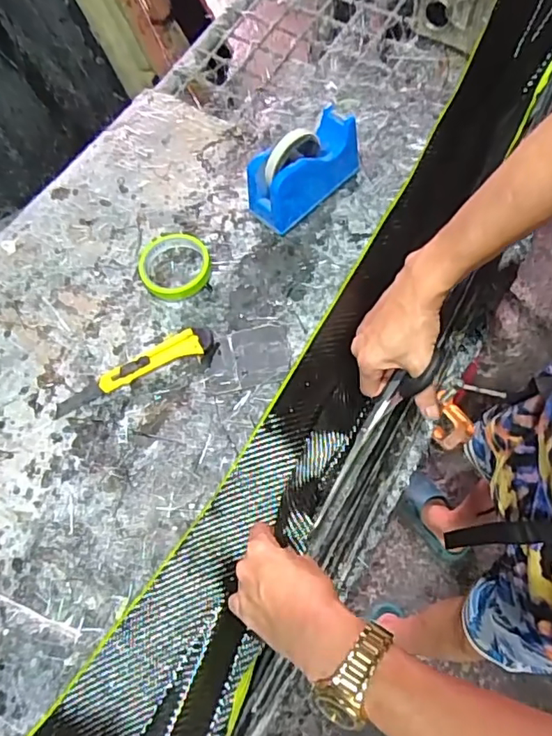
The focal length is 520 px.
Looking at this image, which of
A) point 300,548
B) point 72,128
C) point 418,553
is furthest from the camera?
point 72,128

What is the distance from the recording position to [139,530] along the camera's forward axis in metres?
0.567

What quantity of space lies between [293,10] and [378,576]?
1184 mm

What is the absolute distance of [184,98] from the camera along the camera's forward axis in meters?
0.825

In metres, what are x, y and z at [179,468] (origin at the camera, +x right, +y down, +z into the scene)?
(-0.110, 0.114, 0.595)

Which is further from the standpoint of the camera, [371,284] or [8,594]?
[371,284]

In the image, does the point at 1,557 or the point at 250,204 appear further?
the point at 250,204

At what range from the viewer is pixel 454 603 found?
0.914 m

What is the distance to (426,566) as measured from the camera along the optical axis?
4.115ft

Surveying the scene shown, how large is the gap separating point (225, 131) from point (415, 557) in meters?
1.029

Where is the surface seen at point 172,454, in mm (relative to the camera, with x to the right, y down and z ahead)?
(-119, 100, 603)

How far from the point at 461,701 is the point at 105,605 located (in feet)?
1.226

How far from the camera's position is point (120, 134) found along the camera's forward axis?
2.606 ft

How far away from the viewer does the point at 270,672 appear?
43.6cm

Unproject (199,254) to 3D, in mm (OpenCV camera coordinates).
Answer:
(-103, -154, 705)

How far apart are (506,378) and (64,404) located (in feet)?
3.985

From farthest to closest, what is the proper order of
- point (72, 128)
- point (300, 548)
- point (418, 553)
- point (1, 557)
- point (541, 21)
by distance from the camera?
point (72, 128), point (418, 553), point (541, 21), point (1, 557), point (300, 548)

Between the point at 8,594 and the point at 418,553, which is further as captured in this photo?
the point at 418,553

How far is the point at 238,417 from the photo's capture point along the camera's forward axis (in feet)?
2.019

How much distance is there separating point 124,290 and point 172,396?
0.167 meters

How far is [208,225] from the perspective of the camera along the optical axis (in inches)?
28.65

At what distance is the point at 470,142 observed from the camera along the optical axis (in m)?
0.681

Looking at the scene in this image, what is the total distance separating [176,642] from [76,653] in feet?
0.466
